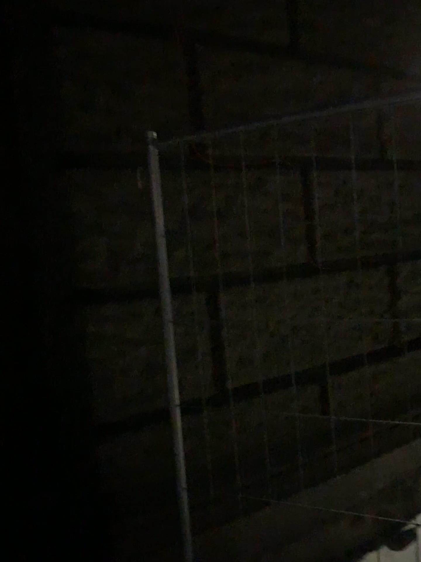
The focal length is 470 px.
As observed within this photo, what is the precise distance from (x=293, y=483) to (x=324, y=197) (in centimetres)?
138

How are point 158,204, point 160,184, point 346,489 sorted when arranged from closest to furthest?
1. point 158,204
2. point 160,184
3. point 346,489

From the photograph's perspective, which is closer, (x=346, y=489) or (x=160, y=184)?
(x=160, y=184)

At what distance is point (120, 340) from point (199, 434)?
55 centimetres

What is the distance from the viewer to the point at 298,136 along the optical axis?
2.23 metres

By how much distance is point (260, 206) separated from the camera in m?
2.11

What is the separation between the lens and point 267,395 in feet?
7.08

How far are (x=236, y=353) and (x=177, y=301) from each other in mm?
369

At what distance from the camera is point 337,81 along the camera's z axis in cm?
238

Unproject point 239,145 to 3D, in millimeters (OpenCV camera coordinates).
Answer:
(130, -574, 2068)

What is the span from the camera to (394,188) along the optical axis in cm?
261

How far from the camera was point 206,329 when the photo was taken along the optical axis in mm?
1995

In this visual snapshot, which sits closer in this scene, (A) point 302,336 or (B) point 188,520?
(B) point 188,520

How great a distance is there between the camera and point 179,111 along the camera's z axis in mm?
1913

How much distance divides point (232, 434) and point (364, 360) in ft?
2.95

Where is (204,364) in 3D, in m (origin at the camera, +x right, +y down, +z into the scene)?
(-0.02, 0.38, 2.01)

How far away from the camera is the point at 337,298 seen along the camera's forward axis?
2.37 m

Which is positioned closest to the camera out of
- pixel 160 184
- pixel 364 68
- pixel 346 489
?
pixel 160 184

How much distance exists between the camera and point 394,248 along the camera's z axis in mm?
2641

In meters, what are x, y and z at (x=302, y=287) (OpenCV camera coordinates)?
(0.45, 0.06, 2.25)

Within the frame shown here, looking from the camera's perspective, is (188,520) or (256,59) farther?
(256,59)

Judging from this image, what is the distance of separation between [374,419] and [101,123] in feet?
6.69

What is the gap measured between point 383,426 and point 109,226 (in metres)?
1.85
